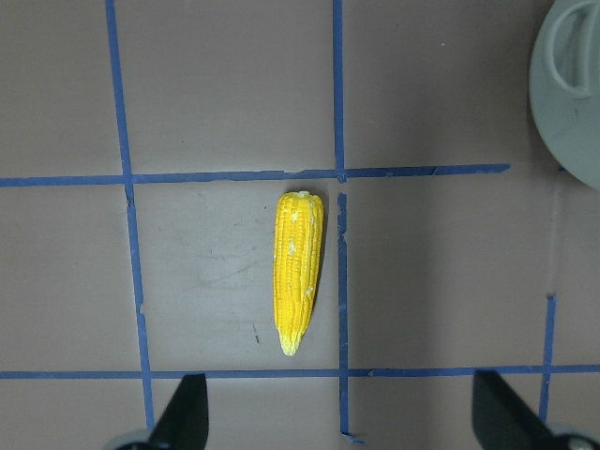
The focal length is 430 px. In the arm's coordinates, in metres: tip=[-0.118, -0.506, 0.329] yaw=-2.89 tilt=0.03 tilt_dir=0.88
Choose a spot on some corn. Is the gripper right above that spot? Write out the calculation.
Corn: pixel (298, 216)
Where the gripper would land: (323, 243)
Offset right in the picture: about -0.024 m
Offset up in the picture: about 0.032 m
Picture right, in the arm's axes = (cos(yaw), sin(yaw)) = (cos(-2.89), sin(-2.89)) = (-0.969, -0.249)
Picture up, in the arm's axes = (-sin(yaw), cos(yaw)) = (0.249, -0.969)
Move = offset right * picture right + offset up * picture up = -0.024 * (-0.969, -0.249) + 0.032 * (0.249, -0.969) = (0.031, -0.025) m
New position = tip + move = (-0.118, -0.506) + (0.031, -0.025) = (-0.087, -0.531) m
Distance to move = sqrt(0.031^2 + (-0.025)^2) = 0.040 m
Lined up (within 0.02 m)? 0.040 >= 0.02, so no
